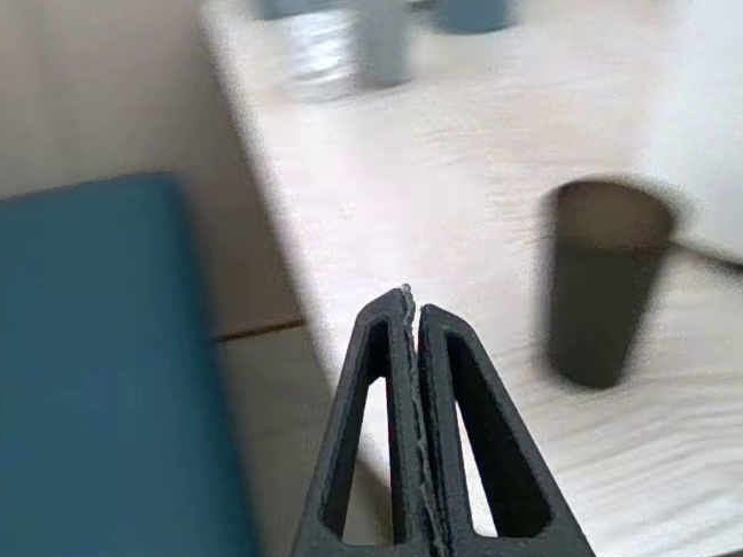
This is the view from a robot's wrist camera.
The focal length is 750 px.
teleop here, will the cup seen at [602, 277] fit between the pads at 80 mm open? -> Yes.
